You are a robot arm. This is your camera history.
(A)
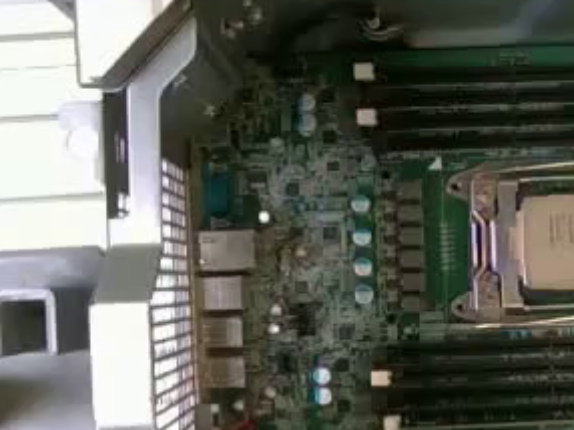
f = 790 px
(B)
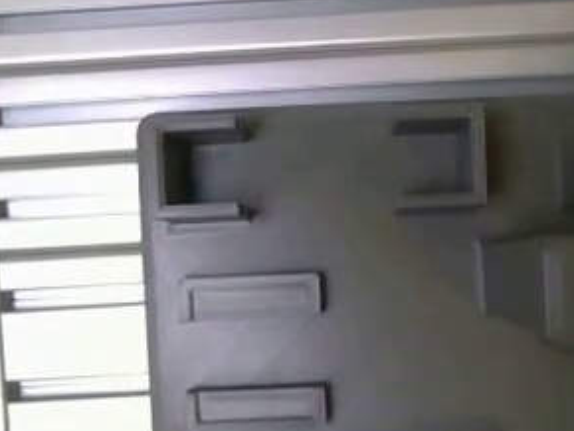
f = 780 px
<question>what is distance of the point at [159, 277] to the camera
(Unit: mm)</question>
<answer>approx. 334 millimetres</answer>
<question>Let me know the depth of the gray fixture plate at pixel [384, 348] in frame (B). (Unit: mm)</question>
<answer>approx. 324 millimetres</answer>
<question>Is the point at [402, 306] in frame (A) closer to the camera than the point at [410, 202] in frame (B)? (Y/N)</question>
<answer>N</answer>
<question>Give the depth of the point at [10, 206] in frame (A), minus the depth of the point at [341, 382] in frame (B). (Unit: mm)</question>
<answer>81 millimetres</answer>
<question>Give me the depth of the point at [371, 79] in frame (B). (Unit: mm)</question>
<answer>approx. 340 millimetres</answer>
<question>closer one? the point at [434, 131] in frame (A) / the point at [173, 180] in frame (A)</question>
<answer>the point at [173, 180] in frame (A)</answer>
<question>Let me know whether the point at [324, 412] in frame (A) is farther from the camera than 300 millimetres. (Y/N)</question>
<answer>Y</answer>
